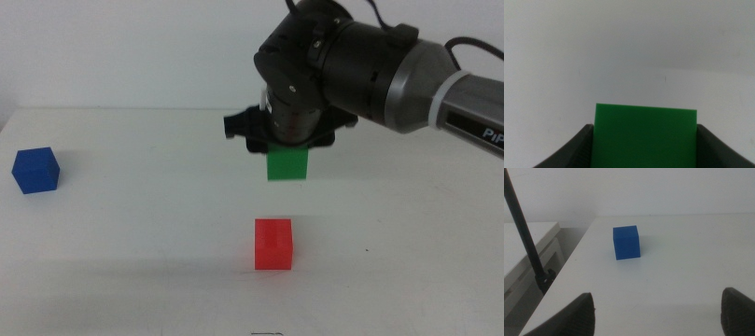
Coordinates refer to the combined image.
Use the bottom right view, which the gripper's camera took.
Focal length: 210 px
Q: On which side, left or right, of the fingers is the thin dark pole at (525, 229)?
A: Left
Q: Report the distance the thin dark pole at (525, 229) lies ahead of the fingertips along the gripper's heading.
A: 325 millimeters
